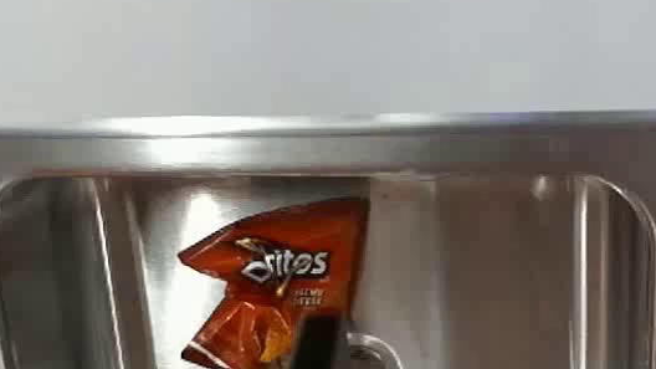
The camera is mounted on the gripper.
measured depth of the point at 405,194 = 637mm
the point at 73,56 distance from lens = 563mm
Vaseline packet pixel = Not in frame
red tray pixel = Red tray not found
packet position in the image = 292,265
